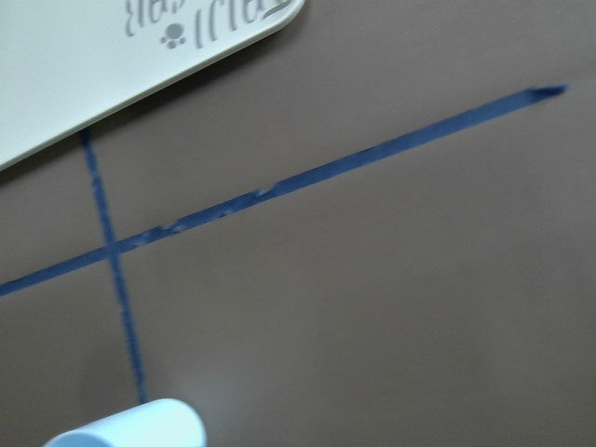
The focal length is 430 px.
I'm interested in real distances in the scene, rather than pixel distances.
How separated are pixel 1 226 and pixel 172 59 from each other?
0.204 meters

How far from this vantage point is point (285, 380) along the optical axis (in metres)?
0.287

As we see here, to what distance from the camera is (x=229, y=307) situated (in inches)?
11.83

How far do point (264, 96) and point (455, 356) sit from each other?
0.210 meters

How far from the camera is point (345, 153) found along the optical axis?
0.932ft

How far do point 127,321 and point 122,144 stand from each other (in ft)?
0.441

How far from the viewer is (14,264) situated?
354mm

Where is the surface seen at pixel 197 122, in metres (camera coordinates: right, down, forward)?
(-0.074, -0.073, 0.314)

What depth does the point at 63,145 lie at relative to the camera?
34.6 centimetres

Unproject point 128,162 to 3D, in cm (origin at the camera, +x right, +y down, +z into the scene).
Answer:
(-13.0, -4.5, 32.8)

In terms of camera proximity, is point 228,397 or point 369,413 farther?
point 228,397

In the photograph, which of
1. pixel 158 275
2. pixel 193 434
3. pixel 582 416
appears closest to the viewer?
pixel 582 416

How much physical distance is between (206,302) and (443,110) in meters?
0.204

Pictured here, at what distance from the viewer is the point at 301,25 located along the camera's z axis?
29.7 cm

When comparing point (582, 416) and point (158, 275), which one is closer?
point (582, 416)

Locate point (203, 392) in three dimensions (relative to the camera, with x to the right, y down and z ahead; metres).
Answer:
(-0.067, 0.120, 0.302)

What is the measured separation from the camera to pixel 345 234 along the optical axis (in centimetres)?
28.2

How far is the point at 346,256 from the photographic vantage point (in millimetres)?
280

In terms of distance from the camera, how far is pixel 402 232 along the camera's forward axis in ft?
0.892

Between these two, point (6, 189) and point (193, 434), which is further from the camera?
point (6, 189)

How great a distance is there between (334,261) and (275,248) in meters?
0.042

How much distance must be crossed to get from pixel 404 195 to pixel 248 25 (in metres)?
0.163

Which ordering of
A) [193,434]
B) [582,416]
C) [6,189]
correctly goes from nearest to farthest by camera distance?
[582,416] < [193,434] < [6,189]
